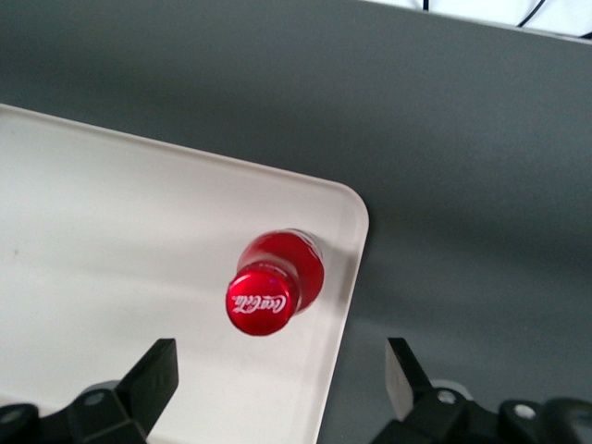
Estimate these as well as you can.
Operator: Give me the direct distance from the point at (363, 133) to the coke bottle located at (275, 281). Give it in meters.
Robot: 0.22 meters
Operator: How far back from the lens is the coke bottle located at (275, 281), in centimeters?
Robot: 14 centimeters
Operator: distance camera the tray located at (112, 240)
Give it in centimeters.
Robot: 32 centimeters
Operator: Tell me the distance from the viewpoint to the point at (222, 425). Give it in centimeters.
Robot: 32 centimeters
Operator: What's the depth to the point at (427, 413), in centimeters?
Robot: 9 centimeters
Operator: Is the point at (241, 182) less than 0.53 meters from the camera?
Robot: yes
